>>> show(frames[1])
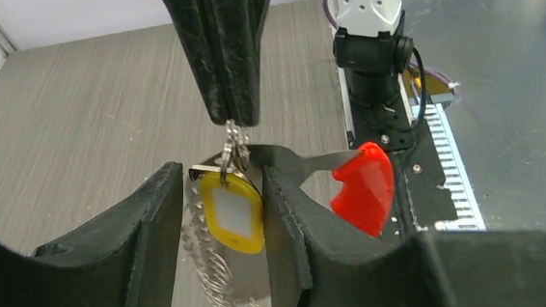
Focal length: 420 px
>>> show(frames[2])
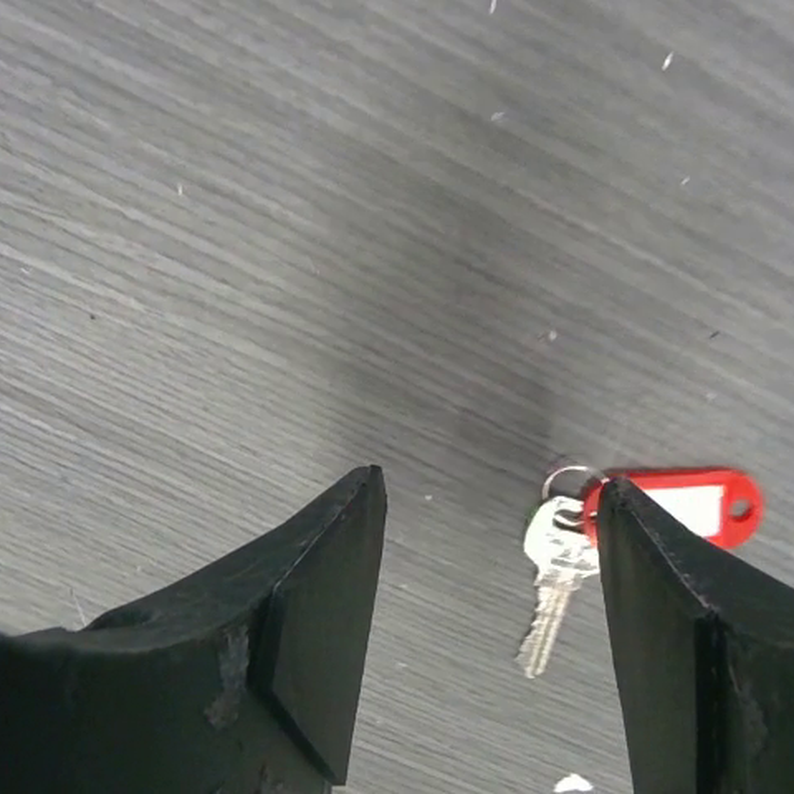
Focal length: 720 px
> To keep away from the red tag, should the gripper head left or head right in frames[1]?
left
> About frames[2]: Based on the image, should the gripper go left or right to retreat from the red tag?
left
